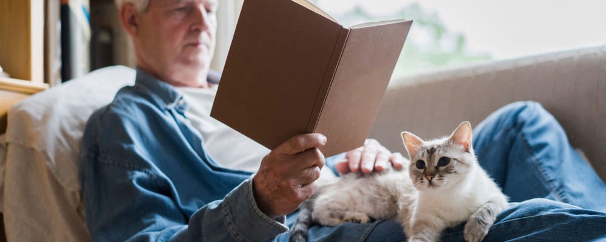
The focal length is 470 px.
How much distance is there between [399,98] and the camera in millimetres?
2016

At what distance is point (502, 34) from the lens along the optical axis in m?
2.28

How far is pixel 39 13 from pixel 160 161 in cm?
76

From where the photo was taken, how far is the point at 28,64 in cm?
159

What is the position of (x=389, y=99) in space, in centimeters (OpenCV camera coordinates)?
(38, -9, 205)

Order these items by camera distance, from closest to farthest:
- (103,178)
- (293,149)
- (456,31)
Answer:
(293,149) → (103,178) → (456,31)

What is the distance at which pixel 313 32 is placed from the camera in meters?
0.90

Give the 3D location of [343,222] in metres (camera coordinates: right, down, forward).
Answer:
(0.10, 0.26, 1.20)

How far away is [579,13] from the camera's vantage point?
81.4 inches

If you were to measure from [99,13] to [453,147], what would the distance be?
2.37m

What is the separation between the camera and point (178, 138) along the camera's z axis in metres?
1.39

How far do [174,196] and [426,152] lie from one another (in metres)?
0.69

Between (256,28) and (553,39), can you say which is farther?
(553,39)

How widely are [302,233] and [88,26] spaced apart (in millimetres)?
1827

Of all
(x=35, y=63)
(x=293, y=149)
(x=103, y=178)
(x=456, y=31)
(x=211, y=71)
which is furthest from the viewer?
(x=456, y=31)

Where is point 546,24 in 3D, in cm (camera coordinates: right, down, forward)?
(112, -44, 215)

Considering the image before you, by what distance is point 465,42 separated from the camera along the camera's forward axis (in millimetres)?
2393

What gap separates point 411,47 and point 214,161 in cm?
157

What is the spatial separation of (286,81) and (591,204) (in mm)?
999

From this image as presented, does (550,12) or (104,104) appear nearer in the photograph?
(104,104)

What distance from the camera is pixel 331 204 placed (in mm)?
1334

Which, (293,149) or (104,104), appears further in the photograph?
(104,104)

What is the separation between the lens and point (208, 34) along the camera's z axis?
1.67 metres
